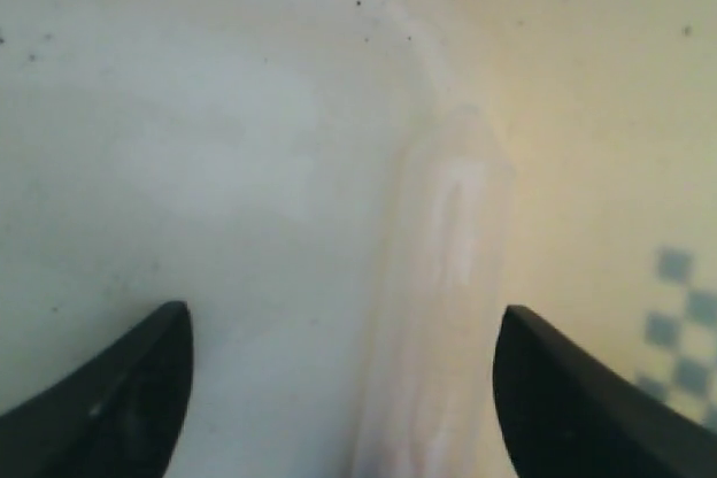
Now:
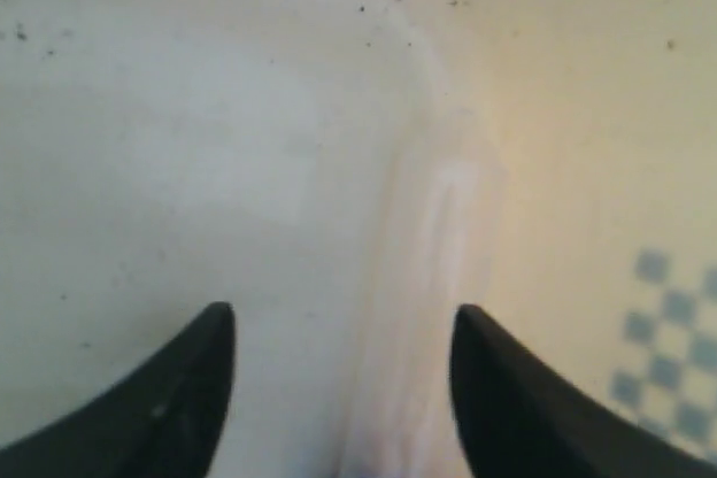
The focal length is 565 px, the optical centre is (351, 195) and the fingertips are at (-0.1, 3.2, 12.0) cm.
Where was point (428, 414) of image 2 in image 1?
[444, 423]
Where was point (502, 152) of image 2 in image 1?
[513, 151]
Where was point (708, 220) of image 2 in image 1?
out of view
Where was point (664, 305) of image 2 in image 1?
[688, 305]
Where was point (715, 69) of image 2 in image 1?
out of view
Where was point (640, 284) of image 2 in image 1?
[660, 283]
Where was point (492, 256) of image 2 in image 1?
[503, 258]
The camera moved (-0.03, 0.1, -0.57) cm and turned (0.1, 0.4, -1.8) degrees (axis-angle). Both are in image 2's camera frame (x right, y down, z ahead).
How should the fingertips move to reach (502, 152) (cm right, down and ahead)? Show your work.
In image 1: (513, 151)
Lens distortion: small
Without the rotation = (513, 151) rotated by (-0.1, -0.4, 1.8) degrees = (510, 157)
Parallax in x = 510 - 502 = 8 px, too small to triangulate
Estimated depth ≈ 15.5 cm
Right of the camera = (x - centre x) · depth / focal length = (502 - 351) · 15.5 / 565 = 4.1 cm
Down from the camera = (y - centre y) · depth / focal length = (152 - 195) · 15.5 / 565 = -1.2 cm
From the fingertips = (right, down, depth) - fingertips = (4.1, -1.2, 15.5) - (-0.1, 3.2, 12.0) = (4.2, -4.4, 3.5) cm
Between the fingers? no
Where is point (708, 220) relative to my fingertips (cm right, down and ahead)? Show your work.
In image 1: out of view, so can't triangulate
Estimated depth ≈ 10.6 cm
Right of the camera = (x - centre x) · depth / focal length = (708 - 351) · 10.6 / 565 = 6.7 cm
Down from the camera = (y - centre y) · depth / focal length = (220 - 195) · 10.6 / 565 = 0.5 cm
From the fingertips = (right, down, depth) - fingertips = (6.7, 0.5, 10.6) - (-0.1, 3.2, 12.0) = (6.8, -2.7, -1.4) cm
Between the fingers? no
